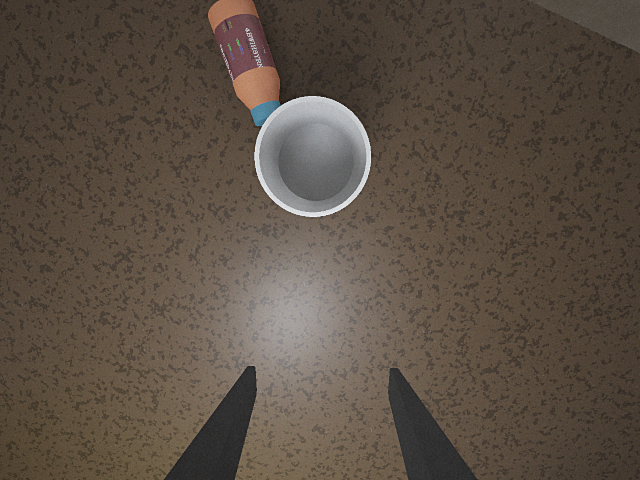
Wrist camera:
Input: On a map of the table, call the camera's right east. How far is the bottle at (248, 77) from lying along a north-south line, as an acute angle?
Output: Roughly 23°.
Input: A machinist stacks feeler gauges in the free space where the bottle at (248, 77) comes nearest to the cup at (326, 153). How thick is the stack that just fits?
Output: Roughly 0.4 inches.
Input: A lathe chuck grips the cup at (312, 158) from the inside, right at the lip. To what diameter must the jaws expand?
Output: Roughly 3.4 inches.
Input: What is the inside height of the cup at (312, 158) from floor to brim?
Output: Roughly 3.3 inches.
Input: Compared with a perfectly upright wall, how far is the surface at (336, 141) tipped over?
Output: Roughly 90°.
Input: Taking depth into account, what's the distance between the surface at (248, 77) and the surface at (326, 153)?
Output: Roughly 4.1 inches.
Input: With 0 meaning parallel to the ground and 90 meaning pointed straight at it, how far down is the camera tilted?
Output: Roughly 78°.
